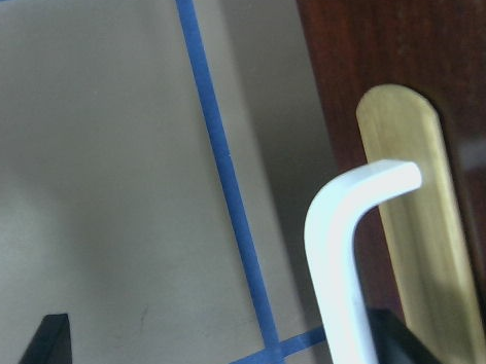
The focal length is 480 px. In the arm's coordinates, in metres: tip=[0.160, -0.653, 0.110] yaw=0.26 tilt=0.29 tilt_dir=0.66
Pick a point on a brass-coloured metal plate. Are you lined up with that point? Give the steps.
Brass-coloured metal plate: pixel (397, 120)
Spot straight below the gripper: (147, 253)
Gap right in the image ≈ 0.045 m
Gap up in the image ≈ 0.065 m
Image right, in the arm's axes = (cos(yaw), sin(yaw)) = (cos(0.26), sin(0.26)) = (0.966, 0.257)
Image up, in the arm's axes = (-sin(yaw), cos(yaw)) = (-0.257, 0.966)
Move = gap right × image right + gap up × image up = 0.045 × (0.966, 0.257) + 0.065 × (-0.257, 0.966) = (0.027, 0.074) m
New position = tip + move = (0.160, -0.653) + (0.027, 0.074) = (0.187, -0.579) m
Length of the move = √(0.027² + 0.074²) = 0.079 m
Lined up (within 0.02 m)? 0.079 ≥ 0.02, so no
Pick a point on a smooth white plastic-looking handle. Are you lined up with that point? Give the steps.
Smooth white plastic-looking handle: pixel (363, 187)
Spot straight below the gripper: (147, 253)
Gap right in the image ≈ 0.032 m
Gap up in the image ≈ 0.046 m
Image right, in the arm's axes = (cos(yaw), sin(yaw)) = (cos(0.26), sin(0.26)) = (0.966, 0.257)
Image up, in the arm's axes = (-sin(yaw), cos(yaw)) = (-0.257, 0.966)
Move = gap right × image right + gap up × image up = 0.032 × (0.966, 0.257) + 0.046 × (-0.257, 0.966) = (0.019, 0.053) m
New position = tip + move = (0.160, -0.653) + (0.019, 0.053) = (0.179, -0.600) m
Length of the move = √(0.019² + 0.053²) = 0.056 m
Lined up (within 0.02 m)? 0.056 ≥ 0.02, so no
